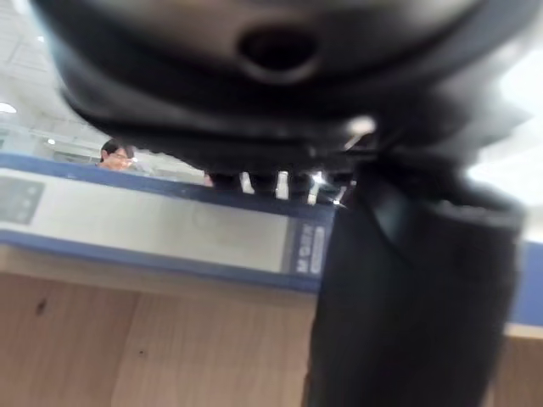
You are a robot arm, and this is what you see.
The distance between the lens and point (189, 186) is 108 mm.
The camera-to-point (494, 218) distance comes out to 47 mm.
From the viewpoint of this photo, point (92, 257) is 98 mm away.
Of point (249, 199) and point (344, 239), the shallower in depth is point (344, 239).
